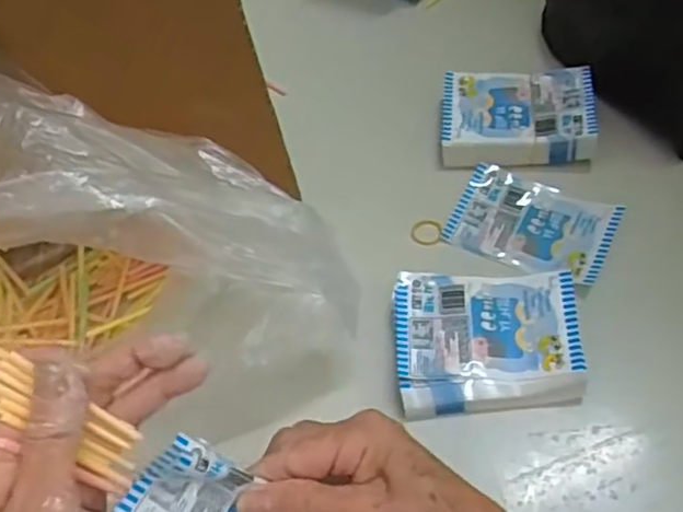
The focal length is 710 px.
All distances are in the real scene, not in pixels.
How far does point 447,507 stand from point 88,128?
22.0cm

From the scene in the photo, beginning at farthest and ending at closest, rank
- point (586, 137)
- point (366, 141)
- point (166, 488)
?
point (366, 141) > point (586, 137) > point (166, 488)

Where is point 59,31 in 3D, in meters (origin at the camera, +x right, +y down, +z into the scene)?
(-0.137, -0.109, 0.349)

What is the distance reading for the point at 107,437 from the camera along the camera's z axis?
0.301m

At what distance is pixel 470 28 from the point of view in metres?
0.580

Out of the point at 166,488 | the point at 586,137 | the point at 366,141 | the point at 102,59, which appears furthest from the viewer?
the point at 366,141

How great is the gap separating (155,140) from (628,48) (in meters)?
0.333

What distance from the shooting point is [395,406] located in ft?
1.340

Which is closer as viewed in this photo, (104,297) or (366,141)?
(104,297)

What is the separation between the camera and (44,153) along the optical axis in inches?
11.18

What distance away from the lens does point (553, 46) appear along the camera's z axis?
539mm

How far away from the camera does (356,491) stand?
31.8 centimetres

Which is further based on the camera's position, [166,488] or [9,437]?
[166,488]

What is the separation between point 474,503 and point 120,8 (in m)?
0.278

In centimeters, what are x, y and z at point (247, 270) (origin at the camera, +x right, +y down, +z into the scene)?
(-4.7, 0.7, 35.4)

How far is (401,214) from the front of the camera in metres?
0.490

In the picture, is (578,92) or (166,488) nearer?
(166,488)

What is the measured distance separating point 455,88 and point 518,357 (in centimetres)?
21.2

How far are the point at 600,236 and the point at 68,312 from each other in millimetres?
348

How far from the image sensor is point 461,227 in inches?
18.72

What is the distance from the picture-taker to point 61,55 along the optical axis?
0.361 metres

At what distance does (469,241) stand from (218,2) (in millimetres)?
225

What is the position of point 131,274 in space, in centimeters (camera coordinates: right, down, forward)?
(-14.0, 1.2, 47.8)
